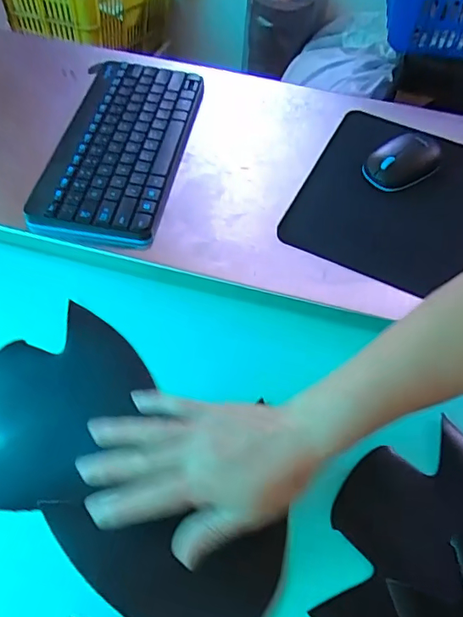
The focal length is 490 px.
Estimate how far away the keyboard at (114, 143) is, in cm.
57.7
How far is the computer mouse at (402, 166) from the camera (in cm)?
56.6
